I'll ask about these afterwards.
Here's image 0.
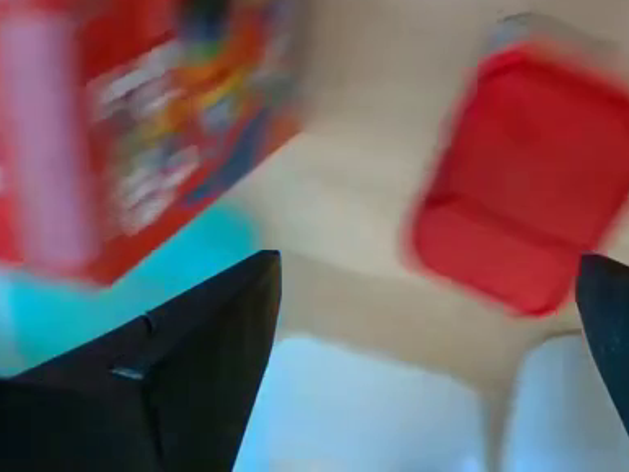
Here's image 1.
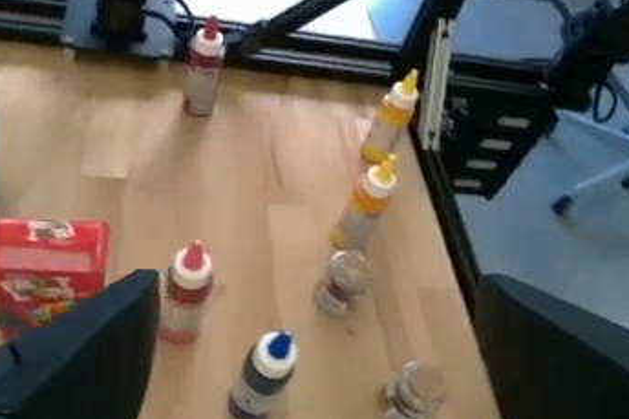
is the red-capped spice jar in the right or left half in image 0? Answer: right
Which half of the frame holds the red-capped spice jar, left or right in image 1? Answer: left
